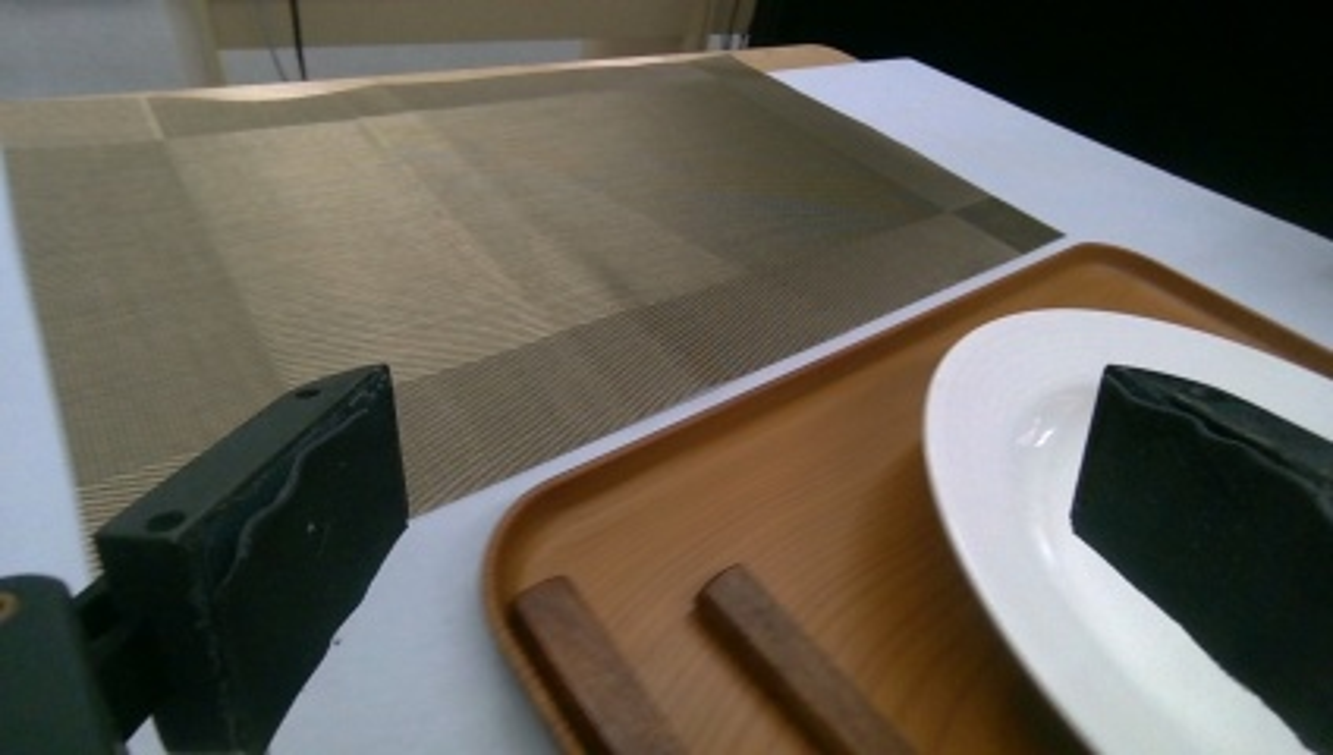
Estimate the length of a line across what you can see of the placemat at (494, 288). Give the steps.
Real span ≈ 41.8 cm
Edge pixels: (41, 318), (1014, 255)
Apparent span = √((1014 - 41)² + (318 - 255)²) = 975 px
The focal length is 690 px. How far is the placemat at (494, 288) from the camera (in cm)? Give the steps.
Depth = focal length · real span / apparent span = 690 · 41.8 / 975 = 29.6 cm
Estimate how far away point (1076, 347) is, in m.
0.24
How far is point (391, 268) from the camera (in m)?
0.27
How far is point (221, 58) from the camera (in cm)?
127.4
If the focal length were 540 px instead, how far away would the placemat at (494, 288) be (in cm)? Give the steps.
Depth = focal length · real span / apparent span = 540 · 41.8 / 975 = 23.2 cm
